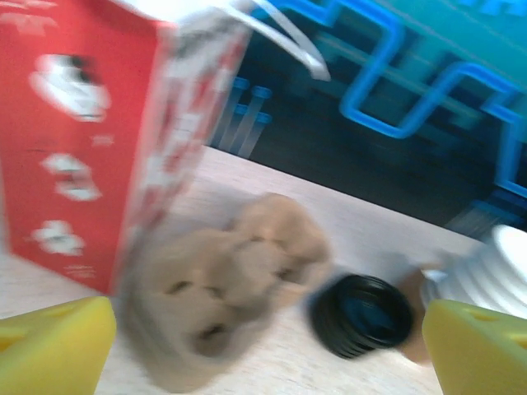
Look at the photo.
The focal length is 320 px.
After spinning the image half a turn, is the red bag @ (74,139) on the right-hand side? Yes
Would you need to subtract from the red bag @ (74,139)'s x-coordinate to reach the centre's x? No
